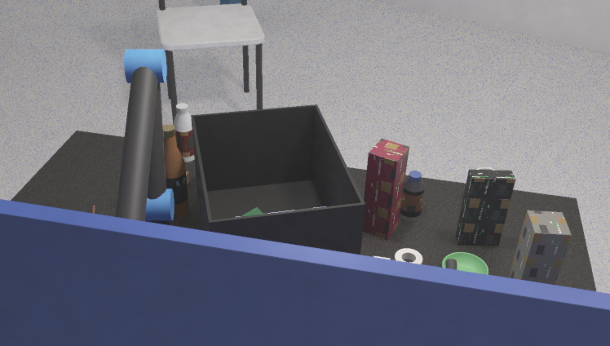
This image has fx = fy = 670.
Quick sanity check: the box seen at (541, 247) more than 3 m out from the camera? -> no
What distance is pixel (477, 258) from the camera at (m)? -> 1.46 m
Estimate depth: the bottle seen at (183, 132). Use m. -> 1.73 m
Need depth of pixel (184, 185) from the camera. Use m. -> 1.55 m
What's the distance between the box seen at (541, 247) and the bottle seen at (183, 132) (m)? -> 0.92 m
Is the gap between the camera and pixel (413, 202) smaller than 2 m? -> yes
